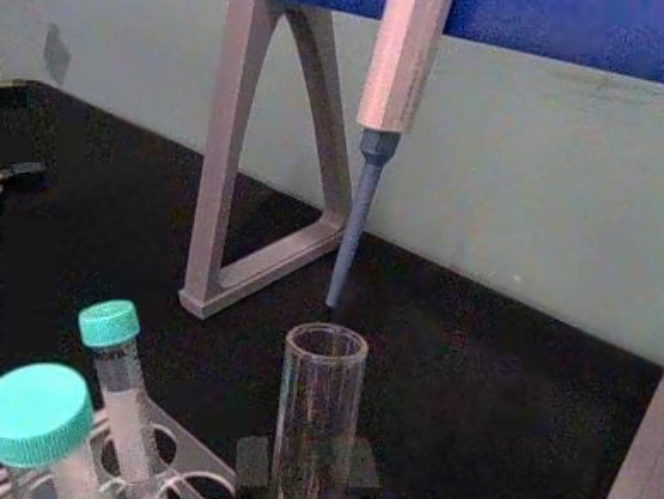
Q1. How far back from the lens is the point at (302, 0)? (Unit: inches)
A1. Roughly 14.3 inches

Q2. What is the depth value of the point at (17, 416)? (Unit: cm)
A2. Roughly 20.4 centimeters

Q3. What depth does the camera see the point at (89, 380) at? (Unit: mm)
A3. Roughly 396 millimeters

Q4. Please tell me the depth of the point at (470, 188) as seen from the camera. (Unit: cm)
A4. Roughly 49.0 centimeters

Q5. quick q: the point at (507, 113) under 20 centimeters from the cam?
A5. No

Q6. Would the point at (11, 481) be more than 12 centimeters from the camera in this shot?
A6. Yes

